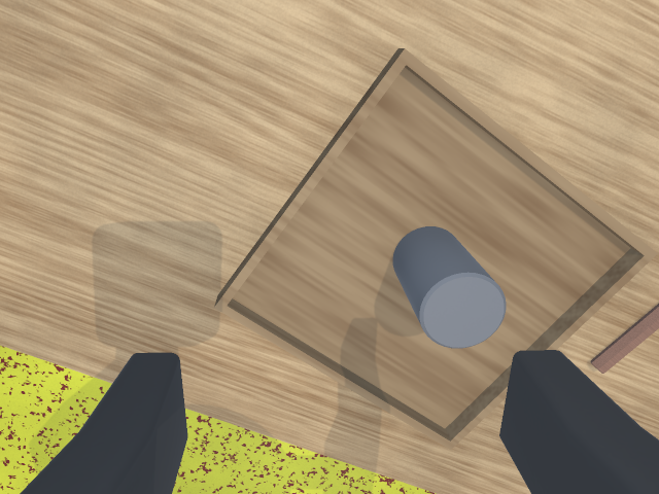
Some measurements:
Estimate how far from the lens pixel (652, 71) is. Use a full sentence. The distance between the camera and pixel (652, 71) comes out to 197 millimeters.
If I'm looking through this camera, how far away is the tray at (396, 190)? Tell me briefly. The tray at (396, 190) sits 203 millimeters from the camera.
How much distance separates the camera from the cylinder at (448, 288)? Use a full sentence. The cylinder at (448, 288) has a depth from the camera of 166 millimeters.
